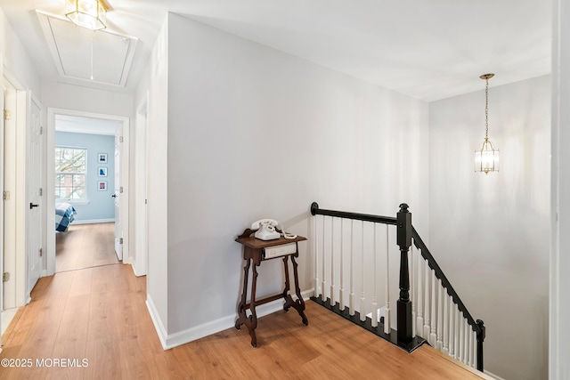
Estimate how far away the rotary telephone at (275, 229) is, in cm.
235.4
